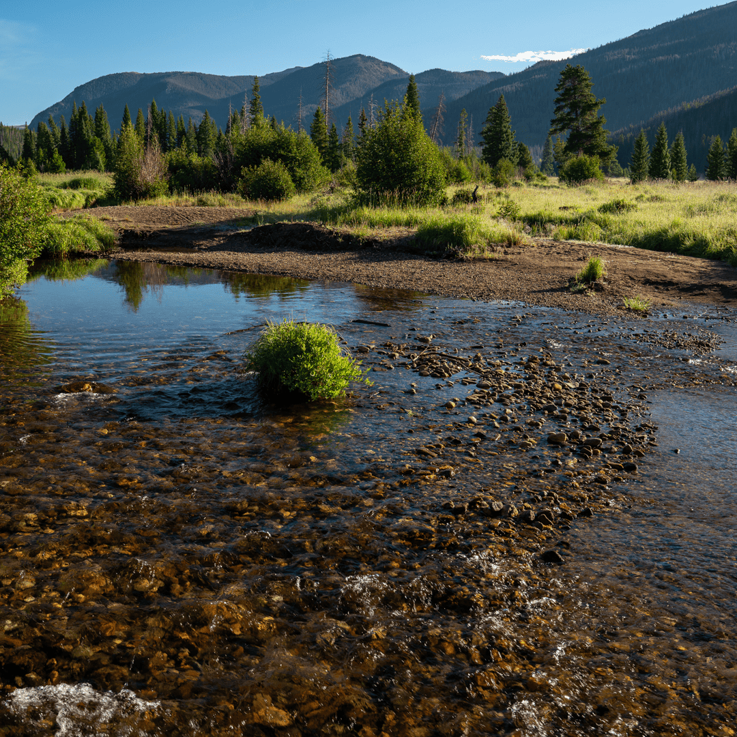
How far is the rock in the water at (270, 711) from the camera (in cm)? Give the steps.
Opposite edges: (252, 716), (291, 716)
True size: about 19.4 cm
Size in pixels = 291 - 252 = 39 px
Focal length: about 650 px
Distance from the camera = focal length * true size / size in pixels = 650 * 19.4 / 39 = 323.3 cm
